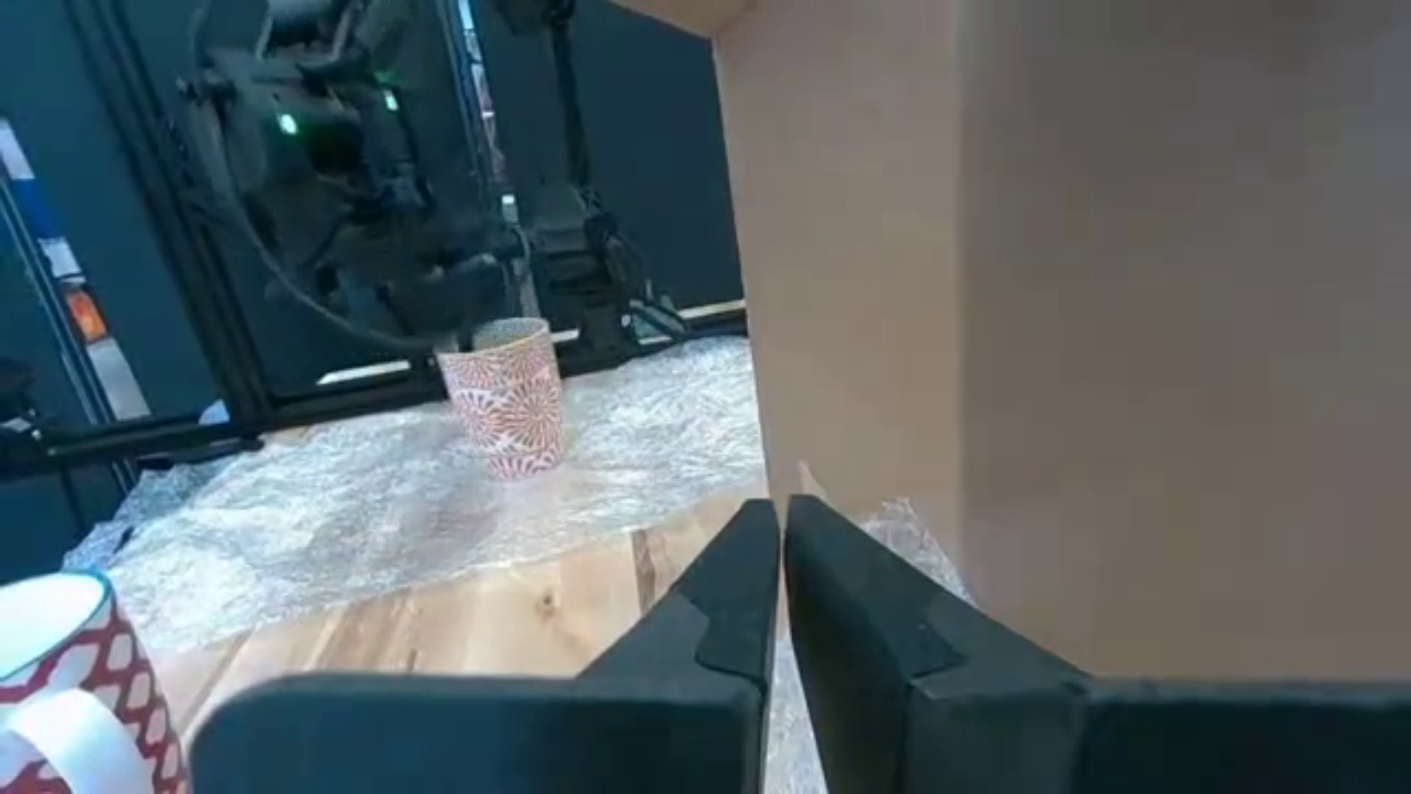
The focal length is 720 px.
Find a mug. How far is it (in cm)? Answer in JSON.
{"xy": [501, 378], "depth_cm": 50.6}
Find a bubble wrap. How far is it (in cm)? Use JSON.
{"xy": [331, 519], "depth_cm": 51.3}
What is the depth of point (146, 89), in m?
0.597
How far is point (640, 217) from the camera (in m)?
0.797
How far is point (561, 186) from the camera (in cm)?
71.2
